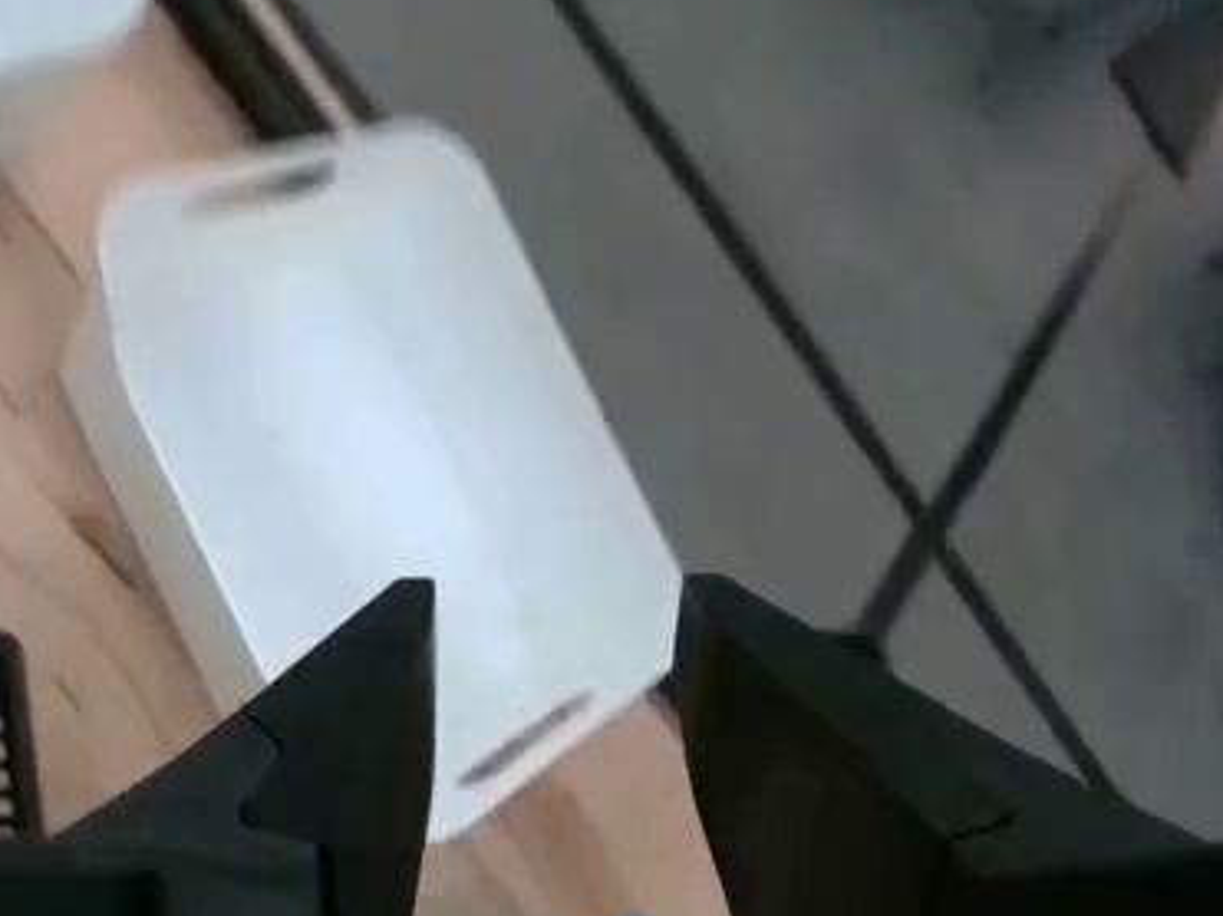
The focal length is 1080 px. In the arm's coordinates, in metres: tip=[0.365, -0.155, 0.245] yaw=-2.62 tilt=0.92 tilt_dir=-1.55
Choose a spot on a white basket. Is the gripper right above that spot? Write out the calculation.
White basket: at (377, 469)
Going straight down, the gripper lands at: (34, 807)
Offset right in the picture ≈ 0.104 m
Offset up in the picture ≈ 0.126 m
Picture right, in the arm's axes = (cos(yaw), sin(yaw)) = (cos(-2.62), sin(-2.62)) = (-0.867, -0.498)
Picture up, in the arm's axes = (-sin(yaw), cos(yaw)) = (0.498, -0.867)
Move = offset right * picture right + offset up * picture up = 0.104 * (-0.867, -0.498) + 0.126 * (0.498, -0.867) = (-0.027, -0.161) m
New position = tip + move = (0.365, -0.155) + (-0.027, -0.161) = (0.338, -0.316) m
Length of the move = sqrt((-0.027)^2 + (-0.161)^2) = 0.163 m
Lined up (within 0.02 m)? 0.163 >= 0.02, so no
